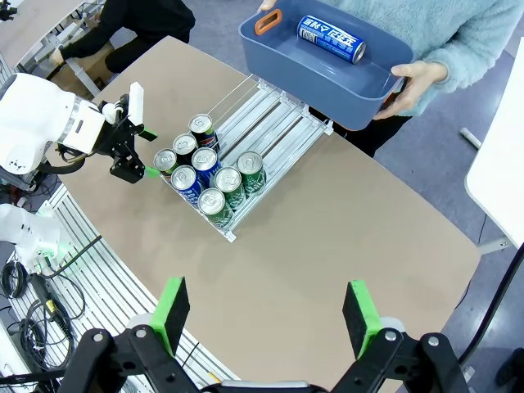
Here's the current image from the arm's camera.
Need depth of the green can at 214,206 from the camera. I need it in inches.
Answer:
21.1
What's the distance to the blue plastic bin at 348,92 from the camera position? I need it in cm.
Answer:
43.1
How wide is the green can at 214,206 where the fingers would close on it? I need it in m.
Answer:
0.046
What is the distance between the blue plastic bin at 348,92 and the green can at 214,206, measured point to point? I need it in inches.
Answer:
12.2
